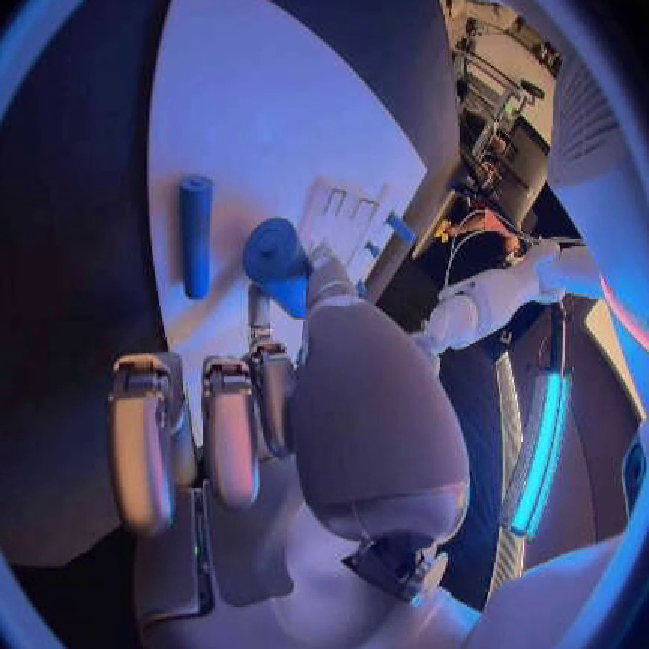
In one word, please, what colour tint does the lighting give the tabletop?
Blue
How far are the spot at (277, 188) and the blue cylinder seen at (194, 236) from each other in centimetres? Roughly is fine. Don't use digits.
six centimetres
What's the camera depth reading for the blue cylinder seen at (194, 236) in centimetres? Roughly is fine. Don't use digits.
seven centimetres
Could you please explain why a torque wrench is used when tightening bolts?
It lets you tighten a bolt to a specified torque so that it is neither too loose nor too tight.
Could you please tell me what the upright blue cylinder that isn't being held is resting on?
It is resting on the white table.
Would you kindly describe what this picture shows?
A robot hand holds a blue cylindrical object over a white table, with another blue cylinder and a pale slotted item nearby, while a white robot arm, a glowing cyan light and cluttered equipment appear to the right.
